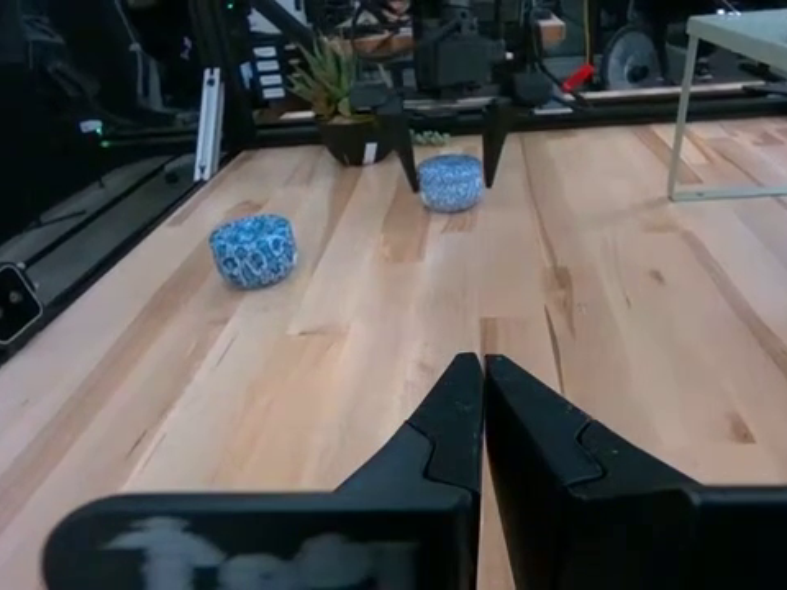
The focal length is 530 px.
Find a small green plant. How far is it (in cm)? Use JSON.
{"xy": [320, 82], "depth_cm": 62.8}
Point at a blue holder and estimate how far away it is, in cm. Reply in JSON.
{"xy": [251, 243], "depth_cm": 39.0}
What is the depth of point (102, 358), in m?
0.35
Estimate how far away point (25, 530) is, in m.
0.24
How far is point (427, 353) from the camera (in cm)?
32.8
